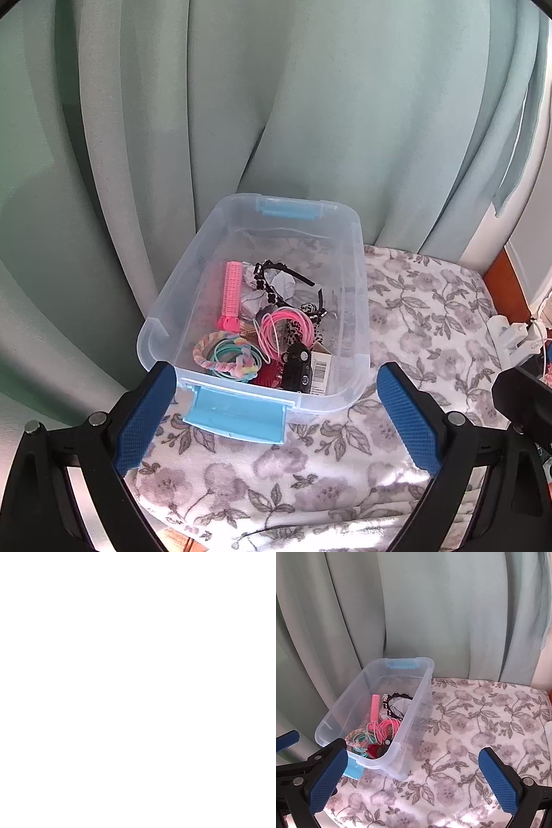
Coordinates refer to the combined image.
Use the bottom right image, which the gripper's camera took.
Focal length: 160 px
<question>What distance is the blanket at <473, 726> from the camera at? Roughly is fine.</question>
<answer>0.41 metres</answer>
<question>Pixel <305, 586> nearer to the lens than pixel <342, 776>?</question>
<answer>yes</answer>
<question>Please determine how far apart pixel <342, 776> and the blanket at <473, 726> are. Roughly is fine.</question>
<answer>0.39 metres</answer>
